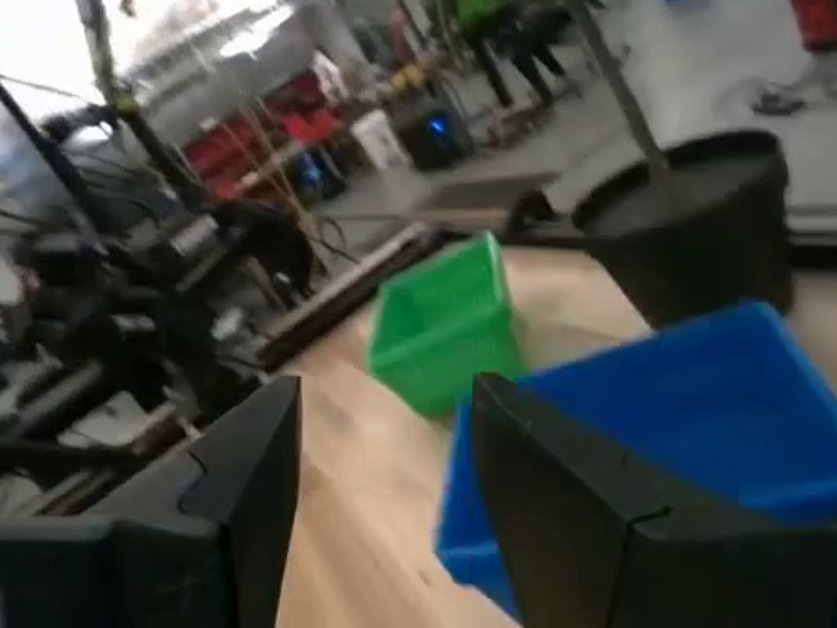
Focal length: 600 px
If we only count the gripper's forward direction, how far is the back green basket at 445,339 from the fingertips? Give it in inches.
Estimated 11.7 in.
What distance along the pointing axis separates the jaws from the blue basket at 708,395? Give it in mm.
Approx. 163 mm.
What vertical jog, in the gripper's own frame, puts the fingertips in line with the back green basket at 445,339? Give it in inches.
The TCP, moving up or down in the tool frame to center on the back green basket at 445,339, needs to go 4.9 in down.
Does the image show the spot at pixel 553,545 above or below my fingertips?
In the image, the spot at pixel 553,545 is below the fingertips.
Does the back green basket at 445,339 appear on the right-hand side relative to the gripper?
yes
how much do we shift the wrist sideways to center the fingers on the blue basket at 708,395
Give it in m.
0.175 m to the right.
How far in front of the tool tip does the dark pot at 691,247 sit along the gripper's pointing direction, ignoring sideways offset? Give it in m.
Roughly 0.221 m.
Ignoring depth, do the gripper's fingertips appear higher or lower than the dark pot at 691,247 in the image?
The gripper's fingertips are lower in the image.
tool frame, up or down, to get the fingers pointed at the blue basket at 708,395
To aim directly at the blue basket at 708,395, the end effector must shift, in its own frame, down.
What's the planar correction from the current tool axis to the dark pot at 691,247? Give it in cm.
The alignment correction needed for the dark pot at 691,247 in the gripper's frame is 18.7 cm to the right and 3.4 cm down.
